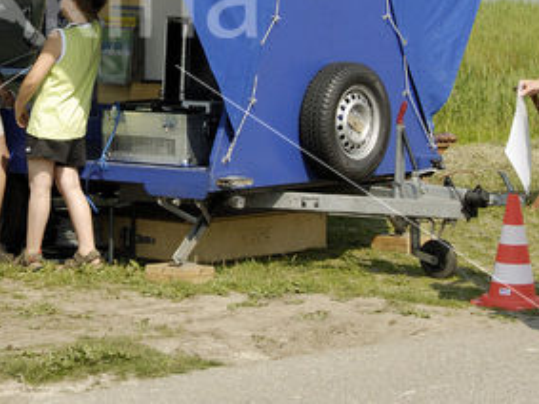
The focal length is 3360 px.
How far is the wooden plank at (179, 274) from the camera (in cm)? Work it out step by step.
Edge pixels: (143, 270), (215, 275)
Real span ≈ 33.9 cm
Span in the image = √((215 - 143)² + (275 - 270)²) = 72 px
Depth = focal length · real span / span in the image = 3360 · 33.9 / 72 = 1582.0 cm
